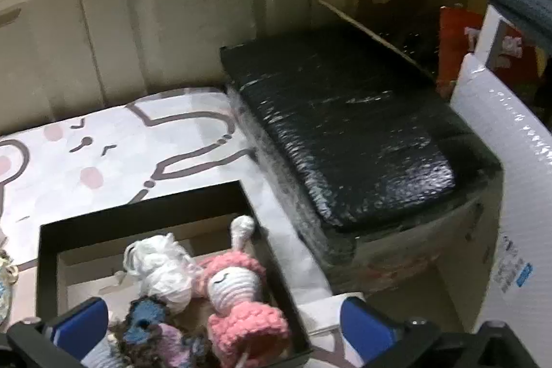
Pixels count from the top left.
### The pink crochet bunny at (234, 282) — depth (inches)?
That's 11.3 inches.

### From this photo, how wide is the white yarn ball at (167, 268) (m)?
Just about 0.072 metres.

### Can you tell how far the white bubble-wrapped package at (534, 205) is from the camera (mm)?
Maybe 287 millimetres.

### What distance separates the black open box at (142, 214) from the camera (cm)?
The camera is 34.1 centimetres from the black open box at (142, 214).

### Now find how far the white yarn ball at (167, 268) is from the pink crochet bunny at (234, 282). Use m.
About 0.060 metres apart.

